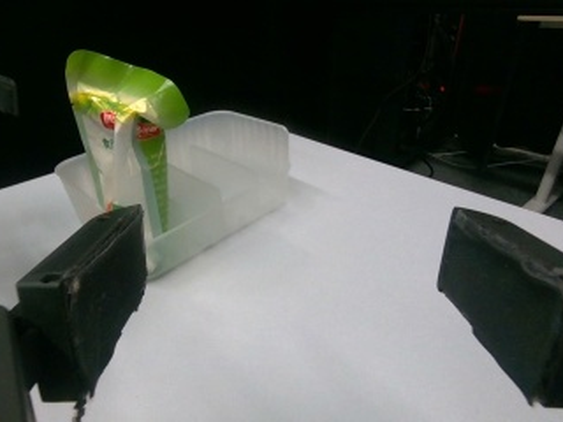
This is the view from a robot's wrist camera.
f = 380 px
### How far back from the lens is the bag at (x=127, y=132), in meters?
It's 0.315 meters away.

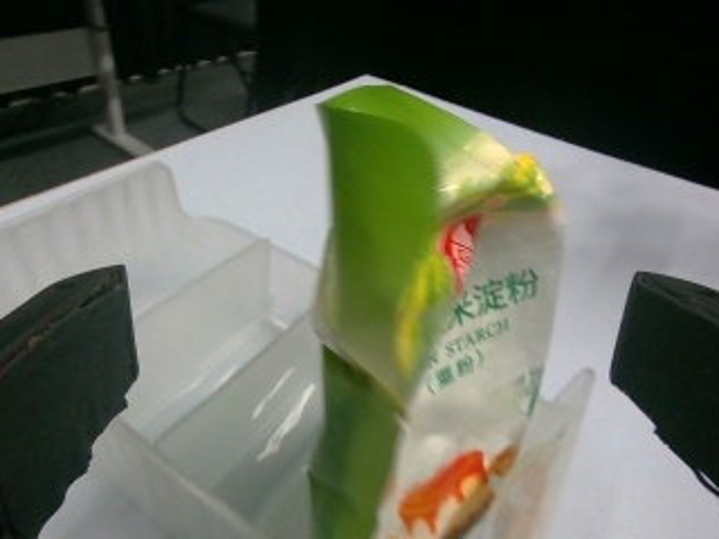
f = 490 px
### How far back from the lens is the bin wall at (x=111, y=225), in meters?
It's 0.251 meters away.

